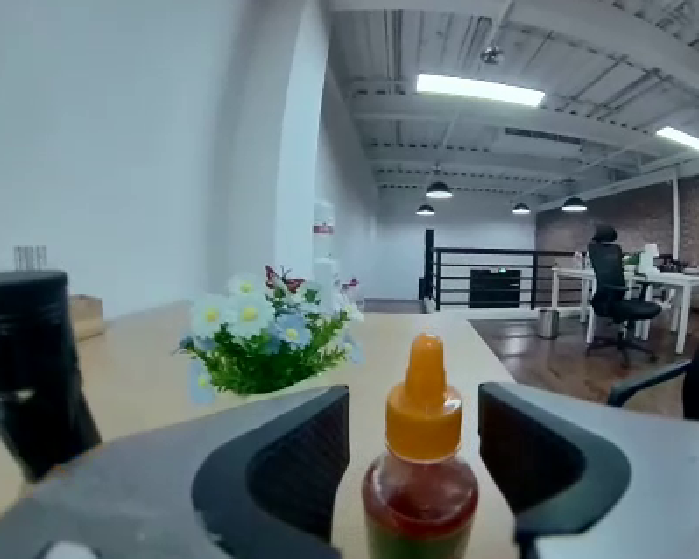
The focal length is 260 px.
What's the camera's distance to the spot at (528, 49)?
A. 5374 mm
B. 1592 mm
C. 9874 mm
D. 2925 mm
B
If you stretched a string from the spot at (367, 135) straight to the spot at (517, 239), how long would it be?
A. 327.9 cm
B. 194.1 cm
A
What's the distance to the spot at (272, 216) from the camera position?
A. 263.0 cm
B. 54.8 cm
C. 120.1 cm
C
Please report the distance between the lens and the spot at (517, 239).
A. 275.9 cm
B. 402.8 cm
B
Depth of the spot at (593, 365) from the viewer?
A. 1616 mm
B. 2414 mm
A
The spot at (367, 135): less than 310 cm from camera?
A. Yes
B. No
B
